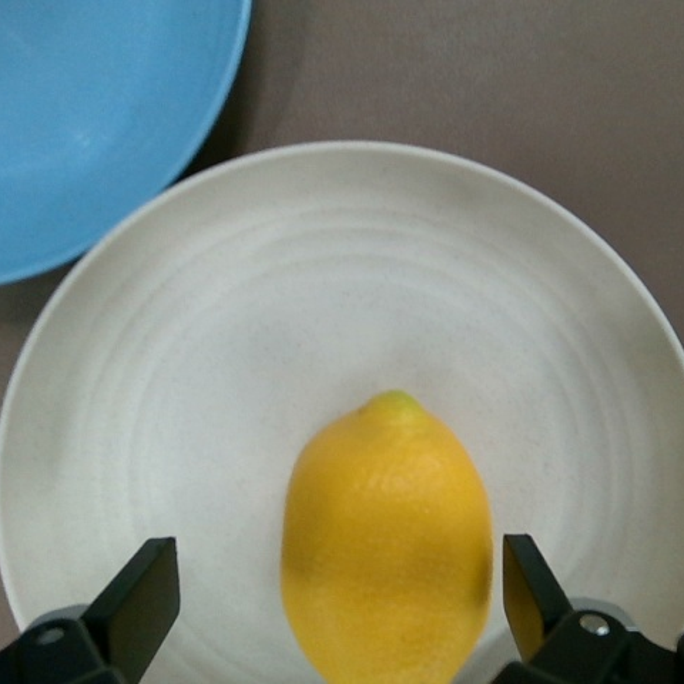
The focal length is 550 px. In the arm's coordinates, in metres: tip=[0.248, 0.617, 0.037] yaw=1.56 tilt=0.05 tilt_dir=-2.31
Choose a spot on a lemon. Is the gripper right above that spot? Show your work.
Lemon: at (388, 549)
Where the gripper would land: (340, 544)
Error right in the picture ≈ 0.014 m
Error up in the picture ≈ 0.001 m
Picture right, in the arm's axes = (cos(yaw), sin(yaw)) = (cos(1.56), sin(1.56)) = (0.011, 1.000)
Picture up, in the arm's axes = (-sin(yaw), cos(yaw)) = (-1.000, 0.011)
Move = error right * picture right + error up * picture up = 0.014 * (0.011, 1.000) + 0.001 * (-1.000, 0.011) = (-0.001, 0.014) m
Target = tip + move = (0.248, 0.617) + (-0.001, 0.014) = (0.247, 0.631) m
Distance to move = sqrt((-0.001)^2 + 0.014^2) = 0.014 m
Lined up (within 0.02 m)? 0.014 < 0.02, so yes
